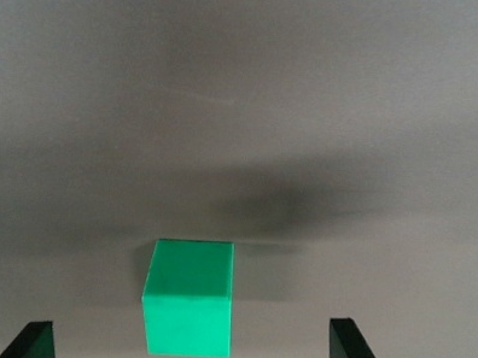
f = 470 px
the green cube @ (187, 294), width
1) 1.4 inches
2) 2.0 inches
1)
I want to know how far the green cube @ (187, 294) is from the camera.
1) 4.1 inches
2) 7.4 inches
2)
